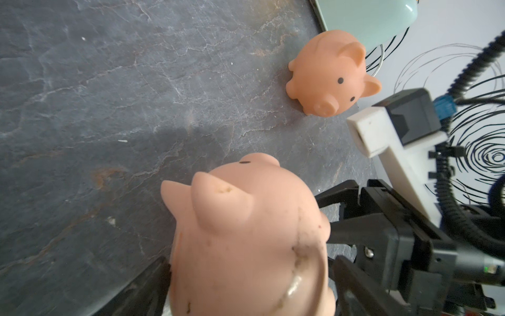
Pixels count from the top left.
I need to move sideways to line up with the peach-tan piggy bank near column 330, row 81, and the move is 10.5 centimetres right.
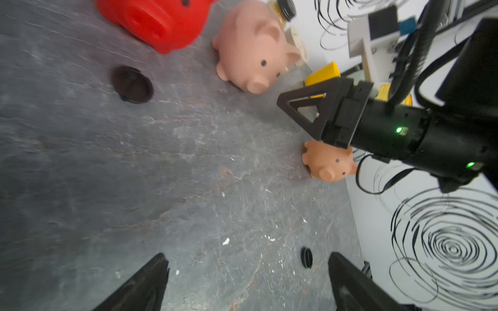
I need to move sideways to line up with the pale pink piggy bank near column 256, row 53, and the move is 1.3 centimetres right.
